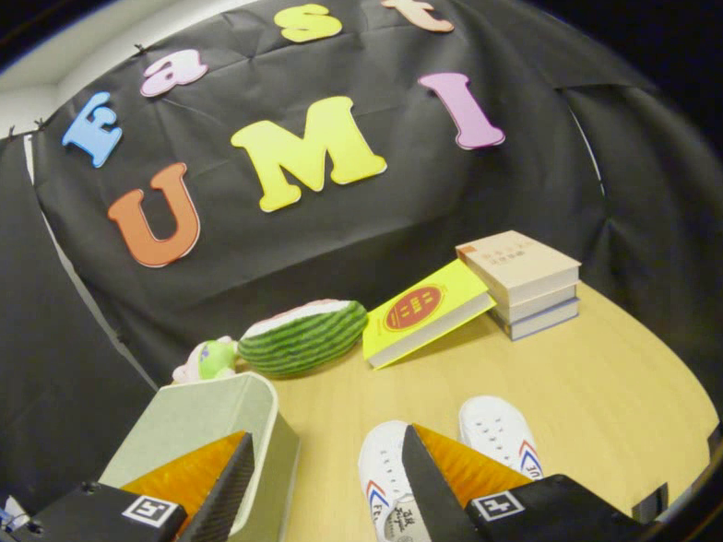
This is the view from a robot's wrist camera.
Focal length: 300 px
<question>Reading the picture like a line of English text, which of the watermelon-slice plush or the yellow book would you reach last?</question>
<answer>the yellow book</answer>
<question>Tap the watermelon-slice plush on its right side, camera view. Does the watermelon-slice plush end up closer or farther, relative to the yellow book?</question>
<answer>farther</answer>
